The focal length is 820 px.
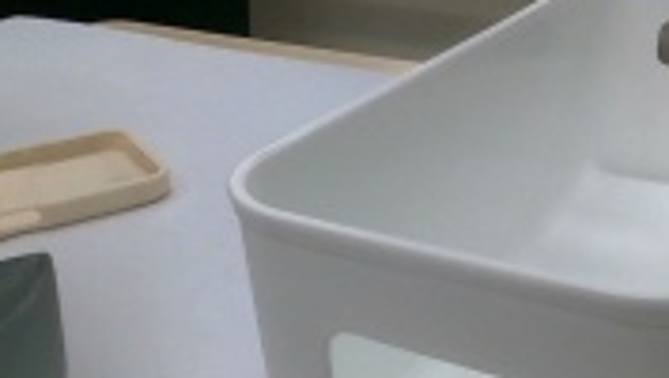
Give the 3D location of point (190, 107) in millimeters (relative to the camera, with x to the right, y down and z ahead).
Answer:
(-85, -49, 505)

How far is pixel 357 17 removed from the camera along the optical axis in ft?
5.93

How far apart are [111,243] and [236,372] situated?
113 millimetres

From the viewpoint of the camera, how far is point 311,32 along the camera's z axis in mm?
1890

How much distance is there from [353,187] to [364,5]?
163.7 cm

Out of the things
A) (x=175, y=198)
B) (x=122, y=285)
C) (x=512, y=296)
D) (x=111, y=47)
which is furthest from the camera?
(x=111, y=47)

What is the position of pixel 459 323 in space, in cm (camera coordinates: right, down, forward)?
(2.1, 2.2, 13.3)

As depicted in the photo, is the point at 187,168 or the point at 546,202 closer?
the point at 546,202

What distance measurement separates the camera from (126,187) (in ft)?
1.24

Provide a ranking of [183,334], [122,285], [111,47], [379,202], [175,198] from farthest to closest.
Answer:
[111,47], [175,198], [122,285], [183,334], [379,202]

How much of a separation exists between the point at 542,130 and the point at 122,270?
173 mm

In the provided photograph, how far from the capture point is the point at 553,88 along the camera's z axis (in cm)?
31.9

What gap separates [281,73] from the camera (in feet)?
1.83

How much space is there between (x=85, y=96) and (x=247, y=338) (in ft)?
1.00

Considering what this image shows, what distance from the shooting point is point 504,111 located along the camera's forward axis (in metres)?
0.28

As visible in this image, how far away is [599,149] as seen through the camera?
1.245ft

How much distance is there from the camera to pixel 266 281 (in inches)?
6.10

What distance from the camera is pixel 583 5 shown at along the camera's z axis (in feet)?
1.10

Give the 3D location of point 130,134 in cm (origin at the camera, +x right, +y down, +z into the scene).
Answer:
(-10.6, -2.8, 44.2)

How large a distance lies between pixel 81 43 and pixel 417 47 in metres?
1.18

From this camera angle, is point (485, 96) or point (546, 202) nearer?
point (485, 96)

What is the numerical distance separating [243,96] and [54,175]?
0.14m
